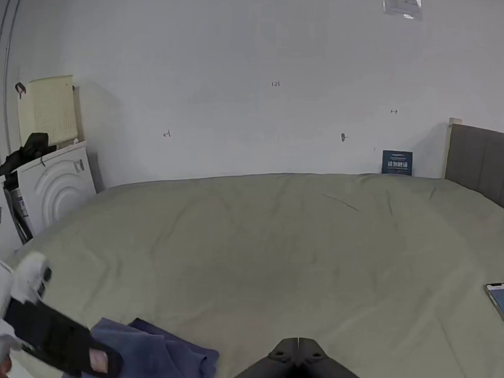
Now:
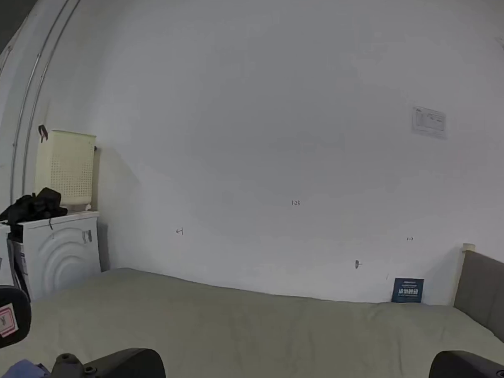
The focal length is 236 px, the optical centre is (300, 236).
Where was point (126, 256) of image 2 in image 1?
[118, 174]
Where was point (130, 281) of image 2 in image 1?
[125, 191]
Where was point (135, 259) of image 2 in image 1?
[127, 175]
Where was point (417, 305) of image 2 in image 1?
[408, 177]
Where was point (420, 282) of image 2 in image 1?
[409, 155]
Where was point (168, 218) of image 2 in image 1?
[153, 125]
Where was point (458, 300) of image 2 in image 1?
[449, 171]
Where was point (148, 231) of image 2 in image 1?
[136, 144]
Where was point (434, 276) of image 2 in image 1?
[422, 150]
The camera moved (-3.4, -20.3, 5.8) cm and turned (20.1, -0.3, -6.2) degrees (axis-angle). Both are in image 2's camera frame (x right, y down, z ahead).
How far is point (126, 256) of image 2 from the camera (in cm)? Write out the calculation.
Match in image 1: (118, 174)
Lens distortion: too large to triangulate
Estimated depth: about 125.1 cm
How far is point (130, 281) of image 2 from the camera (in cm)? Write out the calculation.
Match in image 1: (125, 191)
Lens distortion: too large to triangulate
Estimated depth: about 102.5 cm
